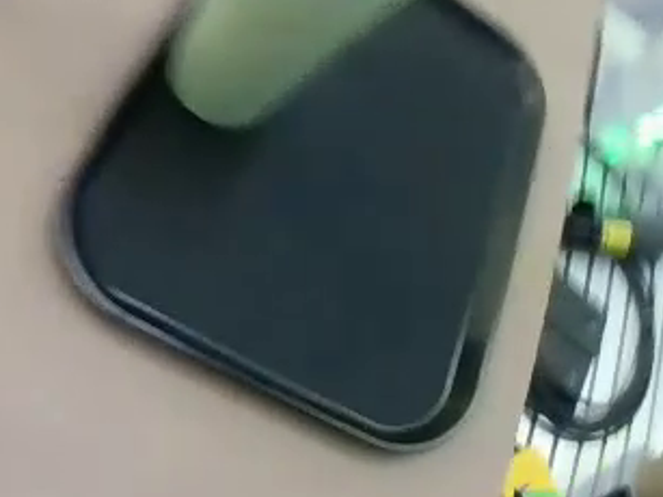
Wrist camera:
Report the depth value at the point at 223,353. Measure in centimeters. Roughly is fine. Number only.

40

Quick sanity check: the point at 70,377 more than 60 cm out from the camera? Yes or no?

no

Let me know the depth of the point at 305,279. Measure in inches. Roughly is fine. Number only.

17

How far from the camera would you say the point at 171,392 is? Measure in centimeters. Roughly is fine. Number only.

38

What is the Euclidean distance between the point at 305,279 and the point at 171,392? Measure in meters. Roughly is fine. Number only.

0.10

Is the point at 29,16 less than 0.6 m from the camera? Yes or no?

yes

